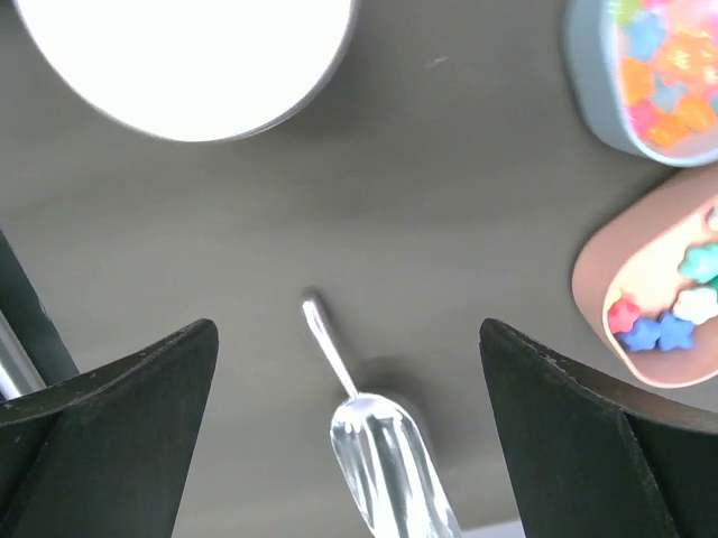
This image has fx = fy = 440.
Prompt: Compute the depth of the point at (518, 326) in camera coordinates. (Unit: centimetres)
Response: 27.5 centimetres.

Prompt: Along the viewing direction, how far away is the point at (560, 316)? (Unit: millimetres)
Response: 274 millimetres.

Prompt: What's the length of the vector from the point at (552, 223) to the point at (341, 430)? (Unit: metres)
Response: 0.175 metres.

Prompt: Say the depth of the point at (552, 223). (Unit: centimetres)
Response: 24.9 centimetres.

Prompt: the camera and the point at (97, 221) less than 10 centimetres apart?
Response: Nope.

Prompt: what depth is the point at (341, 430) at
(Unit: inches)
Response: 10.6 inches.

